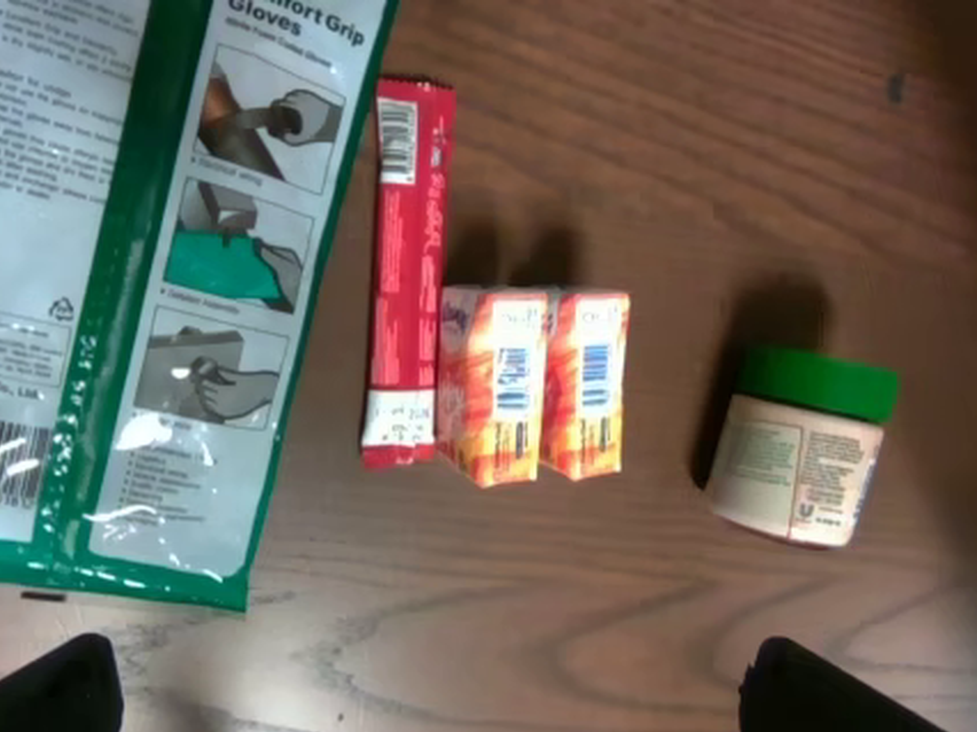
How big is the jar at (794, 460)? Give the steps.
Physical size ≈ 8.2 cm
Edge pixels: (772, 536), (826, 358)
Apparent size = √((826 - 772)² + (536 - 358)²) = 186 px
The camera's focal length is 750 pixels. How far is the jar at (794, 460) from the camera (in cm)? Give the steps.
Distance = focal length × physical size / apparent size = 750 × 8.2 / 186 = 33.1 cm
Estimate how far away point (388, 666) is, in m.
0.349
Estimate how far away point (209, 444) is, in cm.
28.7
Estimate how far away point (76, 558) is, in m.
0.282
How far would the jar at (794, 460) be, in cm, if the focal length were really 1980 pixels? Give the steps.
Distance = focal length × physical size / apparent size = 1980 × 8.2 / 186 = 87.3 cm
